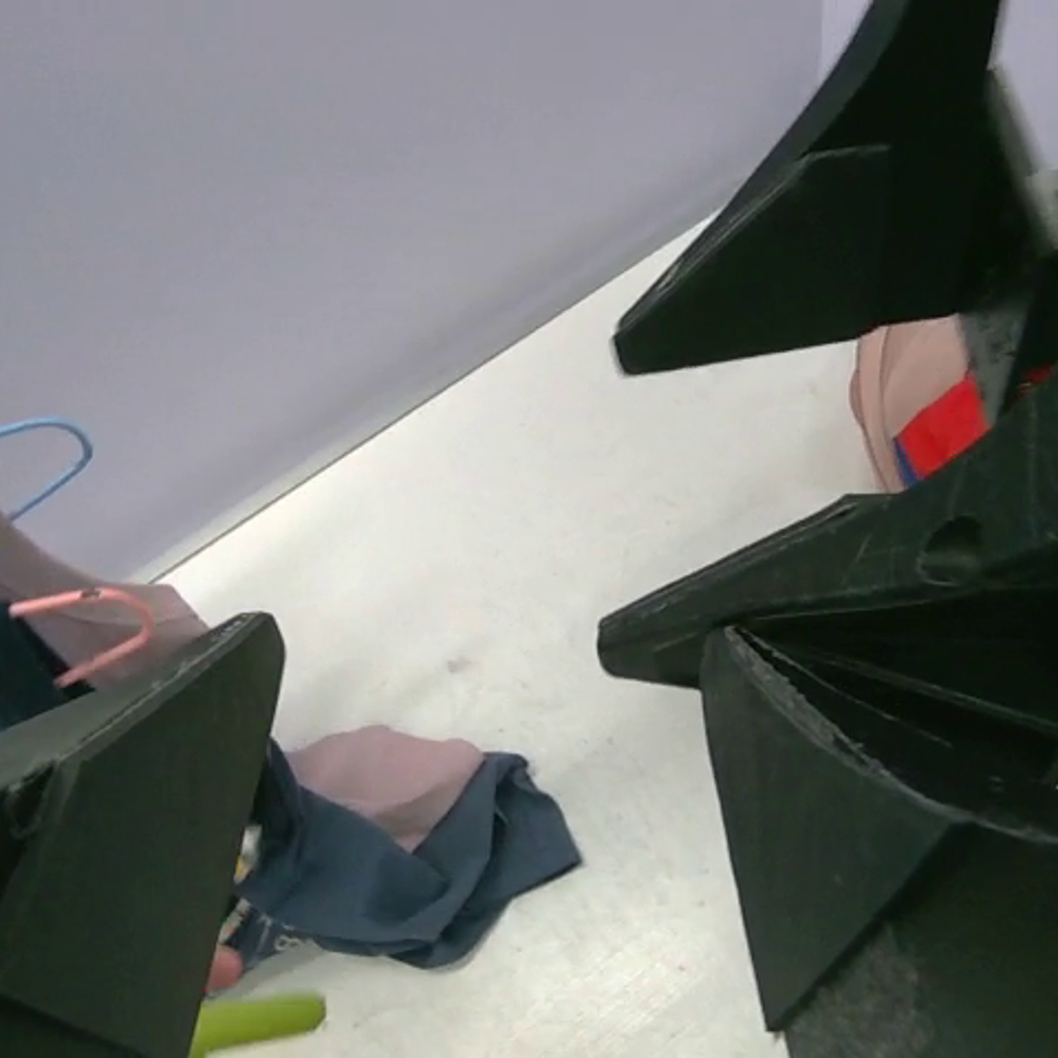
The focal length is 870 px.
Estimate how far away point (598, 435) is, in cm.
75.7
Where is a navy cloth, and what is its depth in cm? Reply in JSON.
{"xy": [333, 882], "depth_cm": 51.8}
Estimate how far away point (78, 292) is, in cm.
63.3
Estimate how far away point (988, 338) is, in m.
0.163
